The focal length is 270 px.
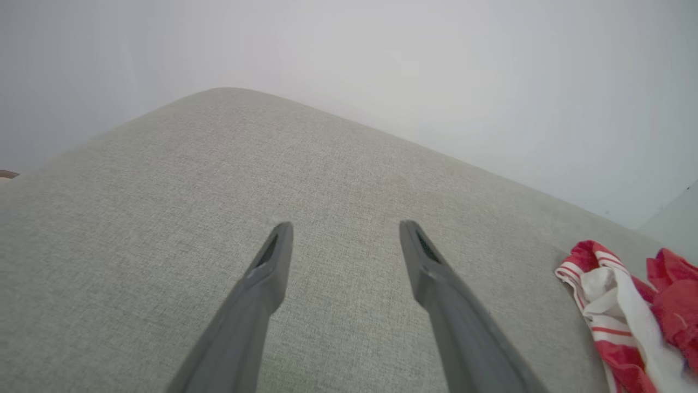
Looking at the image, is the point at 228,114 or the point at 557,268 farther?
the point at 228,114

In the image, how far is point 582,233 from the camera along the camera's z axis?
312 millimetres

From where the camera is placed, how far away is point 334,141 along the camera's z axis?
1.173 ft

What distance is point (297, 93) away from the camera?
590 millimetres

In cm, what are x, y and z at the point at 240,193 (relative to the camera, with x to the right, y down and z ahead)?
(-9.7, 0.7, 24.3)

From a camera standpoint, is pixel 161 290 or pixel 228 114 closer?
pixel 161 290

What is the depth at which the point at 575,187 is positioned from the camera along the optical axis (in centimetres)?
61.3

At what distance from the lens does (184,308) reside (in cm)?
16.5

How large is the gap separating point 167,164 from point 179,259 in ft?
0.374

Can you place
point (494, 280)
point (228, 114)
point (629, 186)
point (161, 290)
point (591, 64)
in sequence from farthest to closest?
1. point (629, 186)
2. point (591, 64)
3. point (228, 114)
4. point (494, 280)
5. point (161, 290)

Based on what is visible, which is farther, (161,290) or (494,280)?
(494,280)

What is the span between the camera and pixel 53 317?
148mm

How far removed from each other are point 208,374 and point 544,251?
1.055 feet

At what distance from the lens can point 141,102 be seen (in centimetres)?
67.0

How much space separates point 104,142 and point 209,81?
398 millimetres

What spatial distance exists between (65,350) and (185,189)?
130 mm

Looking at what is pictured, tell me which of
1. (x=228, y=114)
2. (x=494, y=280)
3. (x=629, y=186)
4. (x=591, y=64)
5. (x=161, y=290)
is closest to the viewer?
(x=161, y=290)

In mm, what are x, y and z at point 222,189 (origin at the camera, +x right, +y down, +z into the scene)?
(-114, 3, 241)

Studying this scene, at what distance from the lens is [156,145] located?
0.899ft

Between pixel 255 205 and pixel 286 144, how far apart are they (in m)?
0.114

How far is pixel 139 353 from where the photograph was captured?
14.7 cm

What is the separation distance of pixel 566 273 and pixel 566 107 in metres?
0.429

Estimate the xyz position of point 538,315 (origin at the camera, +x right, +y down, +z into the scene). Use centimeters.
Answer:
(15.6, 10.7, 21.5)
